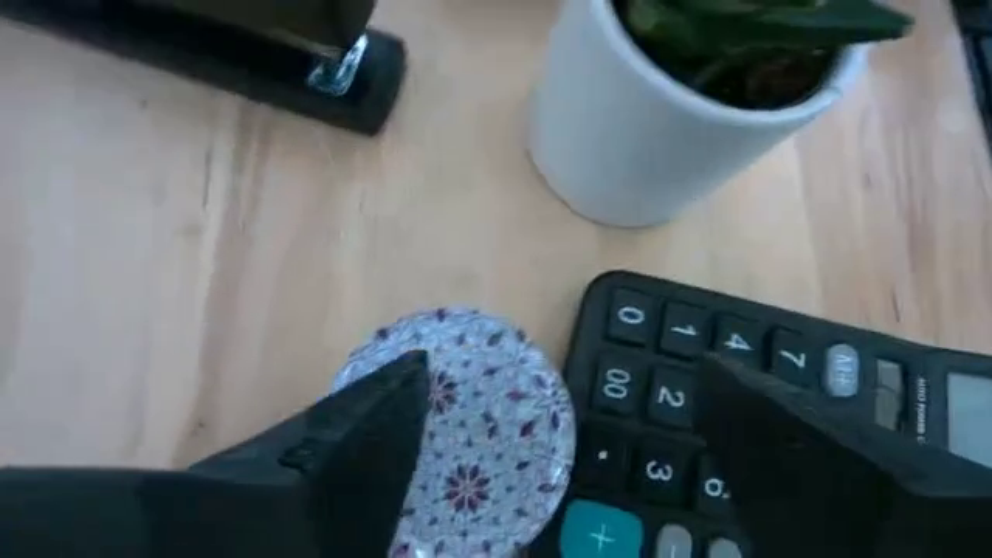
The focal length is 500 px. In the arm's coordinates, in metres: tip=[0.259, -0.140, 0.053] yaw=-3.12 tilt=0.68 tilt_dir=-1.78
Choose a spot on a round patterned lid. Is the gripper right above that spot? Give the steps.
Round patterned lid: at (458, 427)
Spot straight below the gripper: (522, 384)
Error right in the picture ≈ -0.016 m
Error up in the picture ≈ -0.012 m
Picture right, in the arm's axes = (cos(yaw), sin(yaw)) = (cos(-3.12), sin(-3.12)) = (-1.000, -0.022)
Picture up, in the arm's axes = (-sin(yaw), cos(yaw)) = (0.022, -1.000)
Move = error right × picture right + error up × picture up = -0.016 × (-1.000, -0.022) + (-0.012) × (0.022, -1.000) = (0.016, 0.012) m
Goal = tip + move = (0.259, -0.140) + (0.016, 0.012) = (0.275, -0.128) m
Length of the move = √(0.016² + 0.012²) = 0.02000 m
Lined up (within 0.02 m)? 0.02000 ≥ 0.02, so no
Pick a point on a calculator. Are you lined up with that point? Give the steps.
Calculator: at (670, 399)
Spot straight below the gripper: (522, 384)
Error right in the picture ≈ 0.048 m
Error up in the picture ≈ -0.003 m
Picture right, in the arm's axes = (cos(yaw), sin(yaw)) = (cos(-3.12), sin(-3.12)) = (-1.000, -0.022)
Picture up, in the arm's axes = (-sin(yaw), cos(yaw)) = (0.022, -1.000)
Move = error right × picture right + error up × picture up = 0.048 × (-1.000, -0.022) + (-0.003) × (0.022, -1.000) = (-0.048, 0.002) m
Goal = tip + move = (0.259, -0.140) + (-0.048, 0.002) = (0.211, -0.138) m
Length of the move = √((-0.048)² + 0.002²) = 0.048 m
Lined up (within 0.02 m)? 0.048 ≥ 0.02, so no
